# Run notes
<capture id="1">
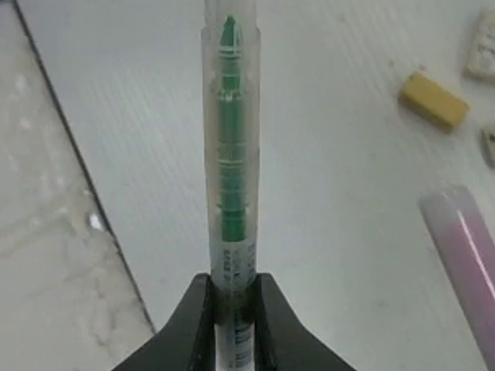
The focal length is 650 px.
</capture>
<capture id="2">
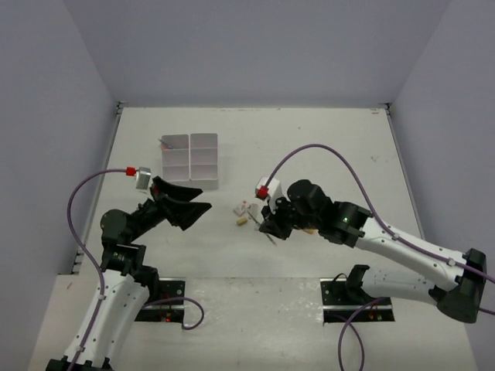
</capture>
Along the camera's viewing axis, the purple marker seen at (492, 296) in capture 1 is 300 millimeters out.
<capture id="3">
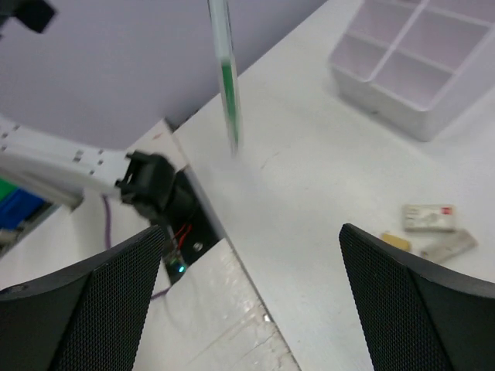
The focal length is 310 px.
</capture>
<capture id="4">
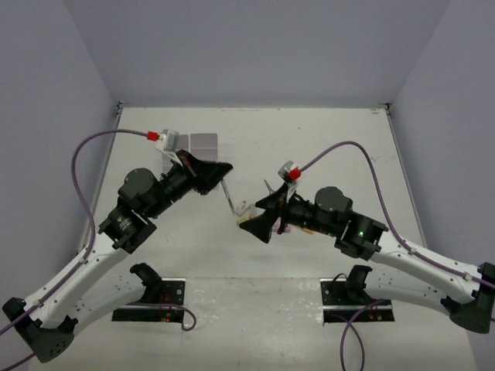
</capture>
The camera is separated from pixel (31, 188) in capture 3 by 660 millimeters.
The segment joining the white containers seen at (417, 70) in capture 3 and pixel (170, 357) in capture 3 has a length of 522 millimeters.
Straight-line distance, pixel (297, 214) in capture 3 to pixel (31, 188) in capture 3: 592 millimeters.
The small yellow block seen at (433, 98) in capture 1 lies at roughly 309 millimeters from the camera.
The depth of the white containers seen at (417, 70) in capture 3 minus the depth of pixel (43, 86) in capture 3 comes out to -183 millimeters.
